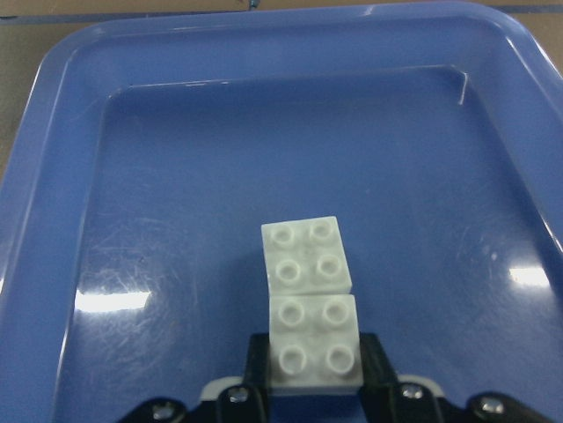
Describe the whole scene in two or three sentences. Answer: A black gripper reaches in from the bottom edge over a blue tray with raised sides. Two pale studded toy bricks sit end to end in the middle, with the nearer one between the gripper's fingers. The rest of the tray is empty.
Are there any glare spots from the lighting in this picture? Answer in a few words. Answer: Yes, bright reflections on both sides
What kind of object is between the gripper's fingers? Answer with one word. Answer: Block
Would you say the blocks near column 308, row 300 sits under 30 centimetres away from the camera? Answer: yes
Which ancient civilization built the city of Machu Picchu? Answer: The Inca
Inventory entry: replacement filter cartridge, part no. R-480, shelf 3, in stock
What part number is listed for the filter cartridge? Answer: The part number listed is R-480.
